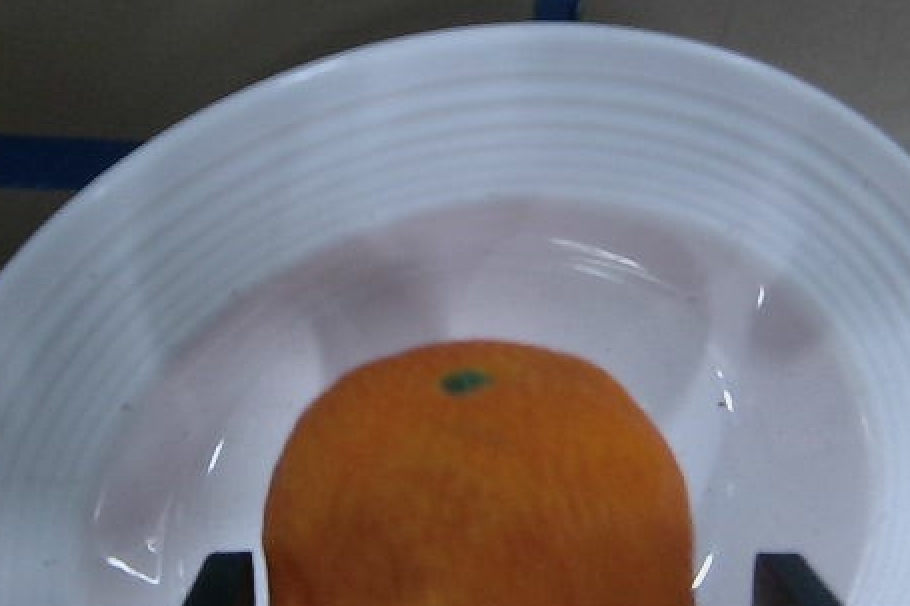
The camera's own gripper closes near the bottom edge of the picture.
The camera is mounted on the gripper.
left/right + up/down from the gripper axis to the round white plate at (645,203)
2.5 cm to the right, then 6.6 cm up
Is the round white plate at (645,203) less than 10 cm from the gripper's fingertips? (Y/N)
Y
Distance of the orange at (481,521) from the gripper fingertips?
roughly 3.3 cm
